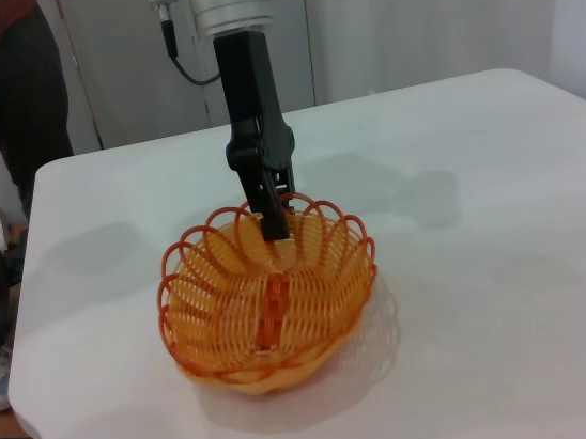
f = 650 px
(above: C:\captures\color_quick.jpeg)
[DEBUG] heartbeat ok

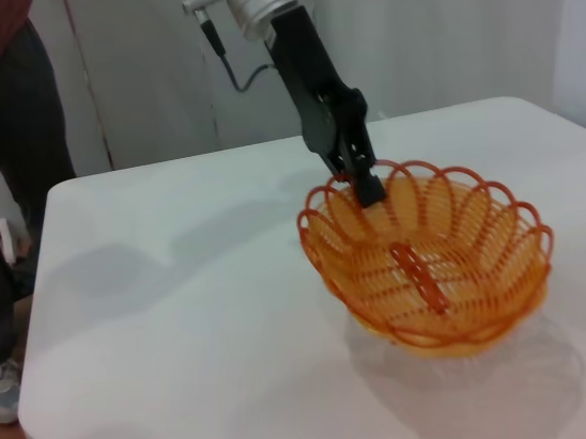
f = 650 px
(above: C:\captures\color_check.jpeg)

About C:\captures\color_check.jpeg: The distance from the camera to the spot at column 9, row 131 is 134.8 cm.
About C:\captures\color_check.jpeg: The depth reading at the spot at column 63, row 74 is 188.7 cm.
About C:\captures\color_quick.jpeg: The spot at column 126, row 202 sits 63.1 cm from the camera.
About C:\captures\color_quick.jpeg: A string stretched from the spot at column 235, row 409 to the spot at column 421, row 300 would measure 15.7 cm.
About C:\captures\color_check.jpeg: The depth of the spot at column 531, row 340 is 45.4 cm.
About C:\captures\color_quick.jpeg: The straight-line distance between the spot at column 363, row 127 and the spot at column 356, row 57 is 91.1 cm.
